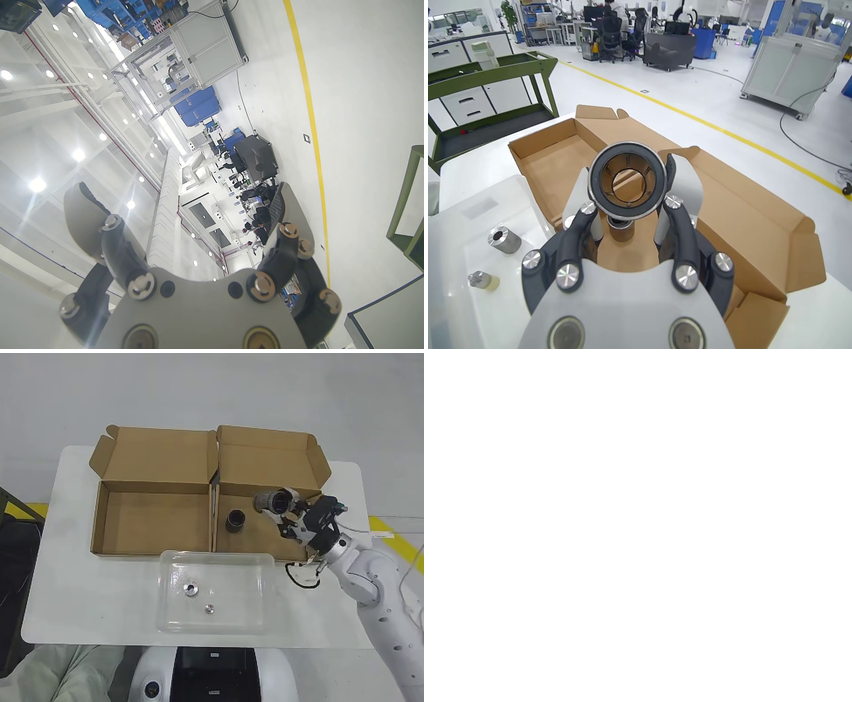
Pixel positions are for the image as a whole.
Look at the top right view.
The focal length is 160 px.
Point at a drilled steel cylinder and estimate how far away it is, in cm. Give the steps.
Position in the image: (504, 239)
Edge pixels: (489, 231), (519, 247)
Span in pixels = √((519 − 489)² + (247 − 231)²) = 34 px
True span ≈ 6.3 cm
Depth = focal length × true span ÷ span in pixels = 160 × 6.3 ÷ 34 = 29.6 cm
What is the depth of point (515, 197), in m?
0.347
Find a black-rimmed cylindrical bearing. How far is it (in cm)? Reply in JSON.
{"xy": [627, 180], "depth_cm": 35.6}
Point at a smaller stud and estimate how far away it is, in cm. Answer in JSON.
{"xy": [481, 280], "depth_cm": 24.0}
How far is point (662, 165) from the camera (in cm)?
10.8
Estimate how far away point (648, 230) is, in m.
0.343
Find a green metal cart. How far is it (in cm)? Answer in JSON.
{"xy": [516, 70], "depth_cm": 68.7}
